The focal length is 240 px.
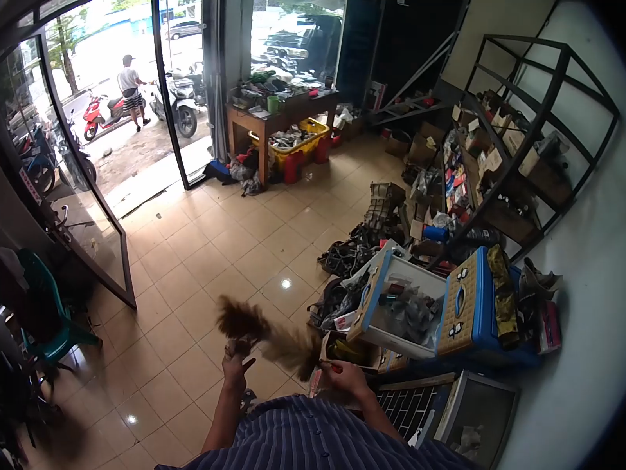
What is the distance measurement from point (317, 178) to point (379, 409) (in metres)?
2.62

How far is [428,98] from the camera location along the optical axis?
10.703 ft

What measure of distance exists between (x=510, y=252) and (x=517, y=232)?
0.16 m

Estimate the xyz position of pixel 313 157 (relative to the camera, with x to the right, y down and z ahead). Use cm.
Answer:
(1.8, -91.7, 275.2)

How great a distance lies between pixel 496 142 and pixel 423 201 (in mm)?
1603

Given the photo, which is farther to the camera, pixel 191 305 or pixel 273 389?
pixel 191 305

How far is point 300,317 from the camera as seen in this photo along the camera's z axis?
1634 mm

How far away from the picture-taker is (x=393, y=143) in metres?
3.39

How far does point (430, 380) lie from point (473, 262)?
0.51 meters

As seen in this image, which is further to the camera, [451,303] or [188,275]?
[188,275]

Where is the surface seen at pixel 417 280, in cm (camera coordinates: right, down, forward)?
(52.2, 22.7, 110.5)

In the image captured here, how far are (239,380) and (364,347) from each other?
3.525ft

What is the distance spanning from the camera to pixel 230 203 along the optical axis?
7.696 feet

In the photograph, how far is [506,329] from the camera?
535mm

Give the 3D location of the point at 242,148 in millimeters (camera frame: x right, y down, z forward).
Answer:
(-772, -960, 2477)

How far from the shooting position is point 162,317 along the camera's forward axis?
1.49m

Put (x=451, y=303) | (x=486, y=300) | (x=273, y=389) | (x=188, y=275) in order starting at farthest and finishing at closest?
(x=188, y=275)
(x=273, y=389)
(x=451, y=303)
(x=486, y=300)

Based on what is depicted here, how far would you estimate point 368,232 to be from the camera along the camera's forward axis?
84.67 inches

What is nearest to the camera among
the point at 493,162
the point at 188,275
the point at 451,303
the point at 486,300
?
the point at 486,300

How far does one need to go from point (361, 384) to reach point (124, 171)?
4064 millimetres

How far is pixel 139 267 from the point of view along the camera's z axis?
172.6 cm

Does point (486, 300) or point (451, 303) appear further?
point (451, 303)

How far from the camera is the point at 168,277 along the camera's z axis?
172.1 centimetres
